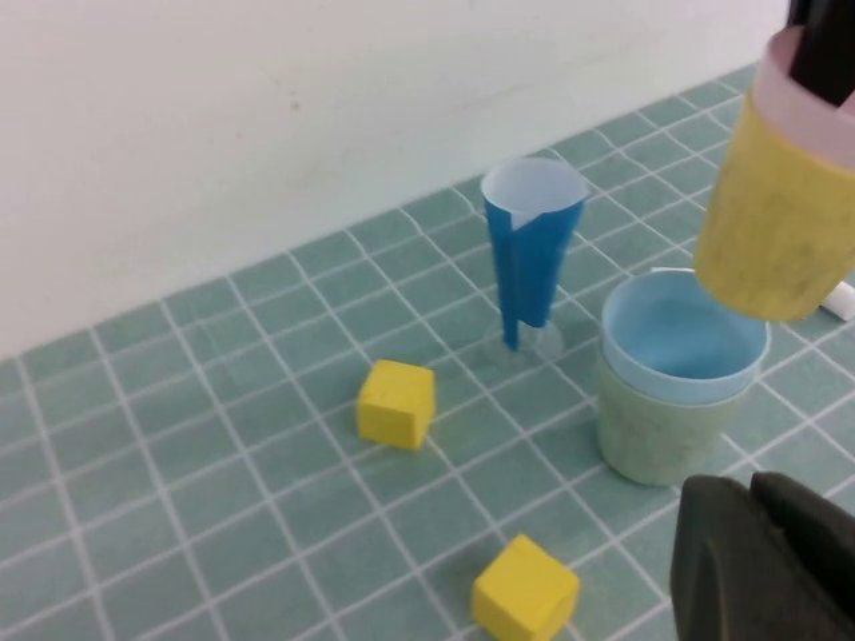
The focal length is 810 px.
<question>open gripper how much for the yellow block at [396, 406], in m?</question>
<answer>approximately 0.05 meters</answer>
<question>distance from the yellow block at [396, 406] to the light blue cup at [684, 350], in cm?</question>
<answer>approximately 16 centimeters</answer>
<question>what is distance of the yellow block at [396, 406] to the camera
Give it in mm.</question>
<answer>approximately 465 millimeters</answer>
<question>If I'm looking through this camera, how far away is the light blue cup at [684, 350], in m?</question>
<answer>approximately 0.42 meters</answer>
